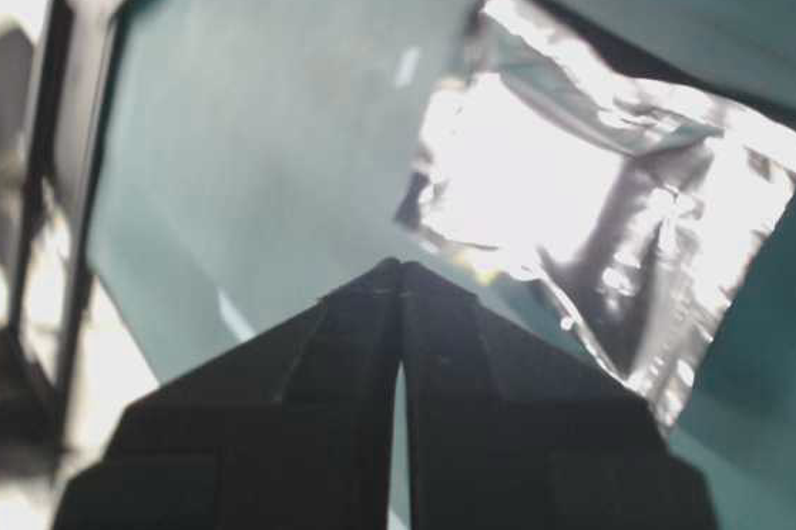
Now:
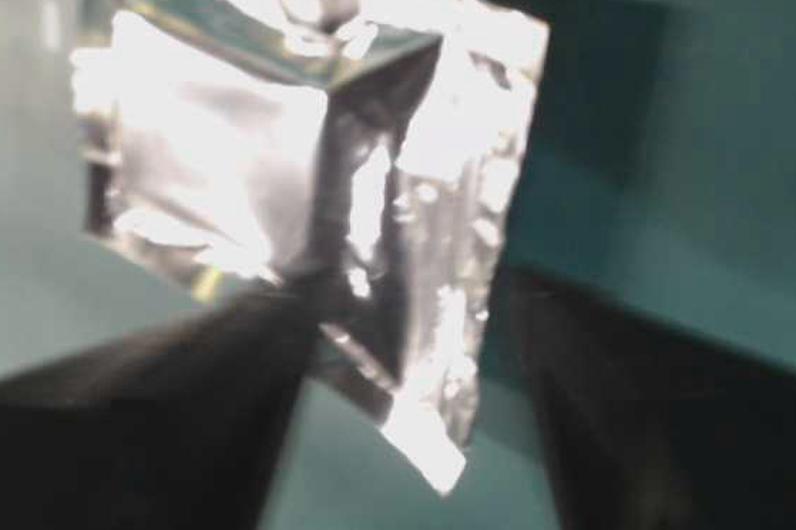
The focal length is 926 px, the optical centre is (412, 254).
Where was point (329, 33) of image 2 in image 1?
[641, 116]
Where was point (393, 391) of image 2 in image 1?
[622, 380]
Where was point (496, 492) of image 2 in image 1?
hidden
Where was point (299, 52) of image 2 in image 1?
[612, 124]
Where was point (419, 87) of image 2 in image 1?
[700, 165]
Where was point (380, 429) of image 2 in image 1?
hidden
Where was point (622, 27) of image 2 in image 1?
out of view
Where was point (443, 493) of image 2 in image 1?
hidden
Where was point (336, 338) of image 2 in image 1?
[584, 335]
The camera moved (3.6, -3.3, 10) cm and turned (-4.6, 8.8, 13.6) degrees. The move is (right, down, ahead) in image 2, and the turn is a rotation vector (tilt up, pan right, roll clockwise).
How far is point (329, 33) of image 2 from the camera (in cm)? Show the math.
Match in image 1: (641, 116)
Lens distortion: small
Without the rotation = (641, 116) rotated by (4.6, -8.8, -13.6) degrees = (451, 10)
Disparity in x = 451 − 329 = 122 px
Pixels from centre = 451 − 412 = 39 px
Depth = (focal length × move right − pixels from centre × move ahead) ÷ disparity = (926 × 3.6 − 39 × 10) ÷ 122 = (3333.6 − 390) ÷ 122 = 2943.6 ÷ 122 = 24.1 cm
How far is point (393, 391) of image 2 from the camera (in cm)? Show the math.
Match in image 1: (622, 380)
Lens distortion: small
Without the rotation = (622, 380) rotated by (4.6, -8.8, -13.6) degrees = (491, 269)
Disparity in y = 269 − 391 = -122 px
Pixels from centre = 269 − 254 = 15 px
Depth = (focal length × move down − pixels from centre × move ahead) ÷ disparity = (926 × (-3.3) − 15 × 10) ÷ (-122) = (-3055.8 − 150) ÷ (-122) = -3205.8 ÷ (-122) = 26.3 cm
